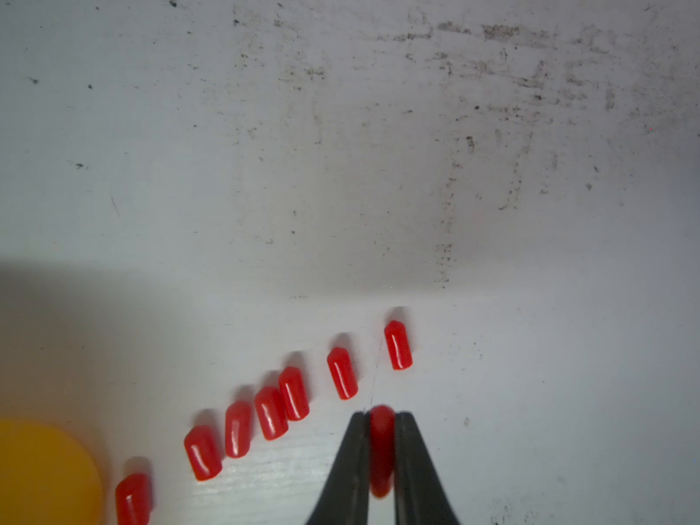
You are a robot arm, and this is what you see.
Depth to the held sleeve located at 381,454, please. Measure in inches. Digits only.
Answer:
3.3
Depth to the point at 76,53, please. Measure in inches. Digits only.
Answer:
6.0
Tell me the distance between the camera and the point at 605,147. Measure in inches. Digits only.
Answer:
6.7
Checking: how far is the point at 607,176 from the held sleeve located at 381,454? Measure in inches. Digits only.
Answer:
8.0
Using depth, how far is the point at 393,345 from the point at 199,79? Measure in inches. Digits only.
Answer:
6.3
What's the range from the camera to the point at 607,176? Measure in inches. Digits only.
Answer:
6.7
